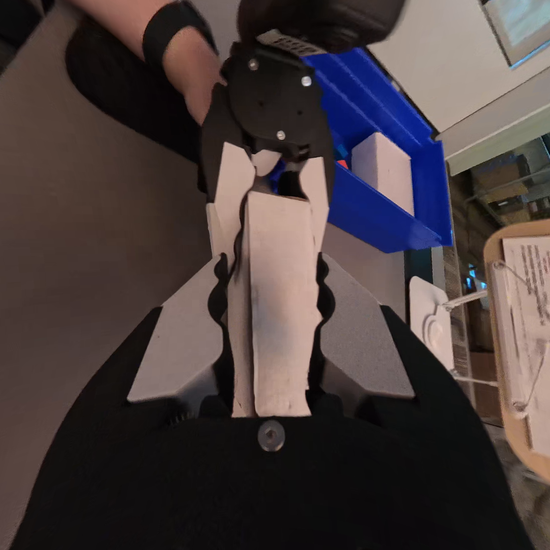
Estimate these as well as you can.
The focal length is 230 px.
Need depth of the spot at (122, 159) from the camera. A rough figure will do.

~22 cm

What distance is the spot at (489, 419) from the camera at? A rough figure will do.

~199 cm

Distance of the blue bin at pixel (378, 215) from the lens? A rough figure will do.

~31 cm

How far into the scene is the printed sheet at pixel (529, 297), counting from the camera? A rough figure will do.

~32 cm

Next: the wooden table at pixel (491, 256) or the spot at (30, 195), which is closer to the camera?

the spot at (30, 195)

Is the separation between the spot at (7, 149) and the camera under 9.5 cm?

no

